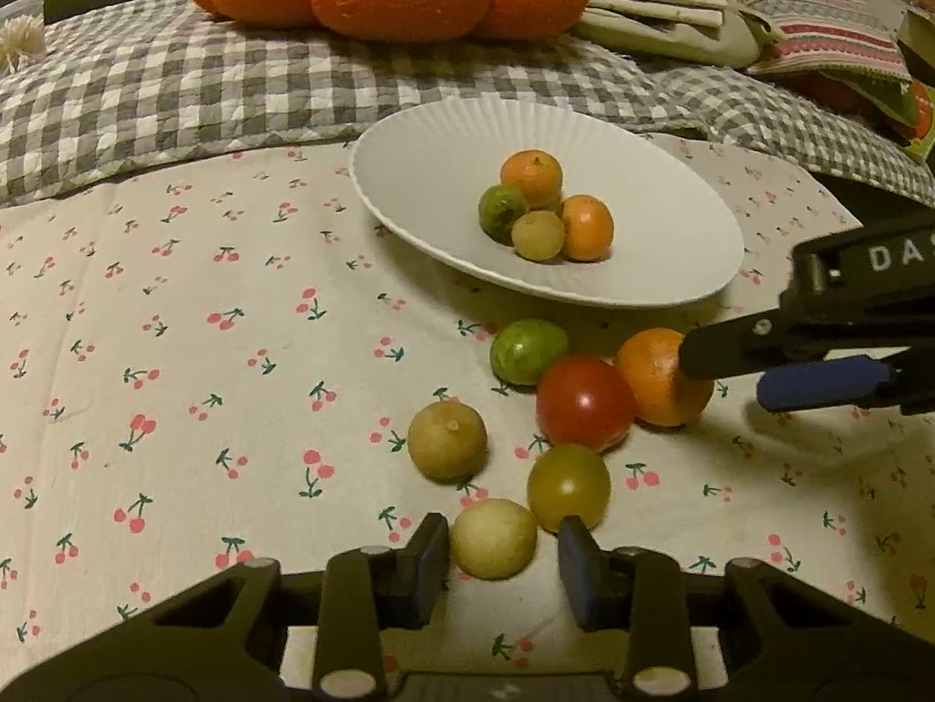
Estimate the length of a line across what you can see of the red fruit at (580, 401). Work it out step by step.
Actual span ≈ 3.8 cm
Edges: (537, 395), (636, 410)
Apparent span = √((636 − 537)² + (410 − 395)²) = 100 px
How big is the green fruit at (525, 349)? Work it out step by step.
Actual span ≈ 3.1 cm
Edges: (498, 377), (553, 323)
Apparent span = √((553 − 498)² + (377 − 323)²) = 77 px
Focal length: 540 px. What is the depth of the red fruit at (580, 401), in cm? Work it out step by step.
Depth = focal length × actual span ÷ apparent span = 540 × 3.8 ÷ 100 = 20.5 cm
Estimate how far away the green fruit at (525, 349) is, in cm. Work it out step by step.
Depth = focal length × actual span ÷ apparent span = 540 × 3.1 ÷ 77 = 21.7 cm
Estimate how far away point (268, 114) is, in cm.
28.9
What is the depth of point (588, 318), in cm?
25.0
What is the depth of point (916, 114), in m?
0.56
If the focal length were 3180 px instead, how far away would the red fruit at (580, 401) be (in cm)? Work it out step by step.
Depth = focal length × actual span ÷ apparent span = 3180 × 3.8 ÷ 100 = 120.8 cm
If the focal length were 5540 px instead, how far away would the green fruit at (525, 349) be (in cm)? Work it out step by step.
Depth = focal length × actual span ÷ apparent span = 5540 × 3.1 ÷ 77 = 223.0 cm
